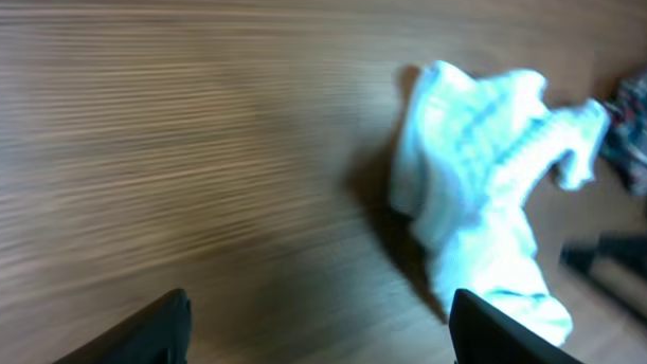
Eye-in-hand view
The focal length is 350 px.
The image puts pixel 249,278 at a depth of 0.178 m.
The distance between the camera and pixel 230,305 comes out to 0.175 m.
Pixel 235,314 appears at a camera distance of 0.177 m.
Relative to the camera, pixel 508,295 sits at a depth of 0.275 m.
